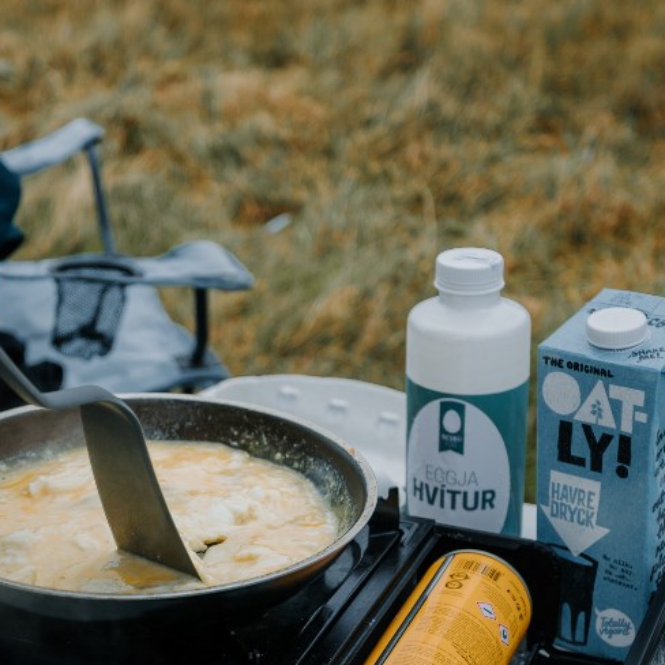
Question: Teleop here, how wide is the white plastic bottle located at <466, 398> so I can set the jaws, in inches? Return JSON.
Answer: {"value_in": 2.7}

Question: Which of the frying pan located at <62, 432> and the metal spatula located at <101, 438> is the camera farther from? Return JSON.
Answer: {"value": "frying pan"}

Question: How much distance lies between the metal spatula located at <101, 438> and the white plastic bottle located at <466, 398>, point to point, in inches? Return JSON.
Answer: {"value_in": 8.7}

